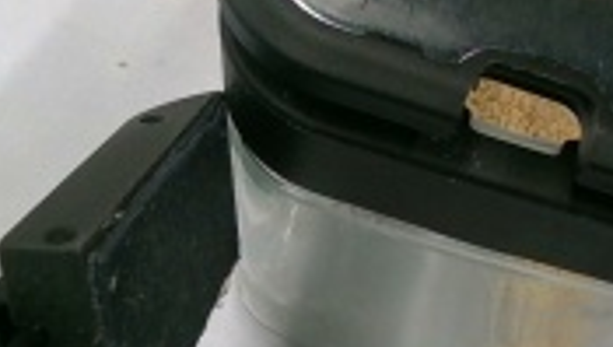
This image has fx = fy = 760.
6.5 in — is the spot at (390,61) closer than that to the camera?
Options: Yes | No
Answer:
Yes
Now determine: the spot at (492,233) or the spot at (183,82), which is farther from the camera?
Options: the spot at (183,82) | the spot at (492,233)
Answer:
the spot at (183,82)
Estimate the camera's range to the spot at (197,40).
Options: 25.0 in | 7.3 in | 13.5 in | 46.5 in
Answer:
7.3 in
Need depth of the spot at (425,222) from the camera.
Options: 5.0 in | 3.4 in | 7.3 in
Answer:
3.4 in
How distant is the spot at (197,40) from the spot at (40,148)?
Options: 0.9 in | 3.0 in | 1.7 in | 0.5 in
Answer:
1.7 in
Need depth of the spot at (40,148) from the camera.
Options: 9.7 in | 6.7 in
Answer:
6.7 in
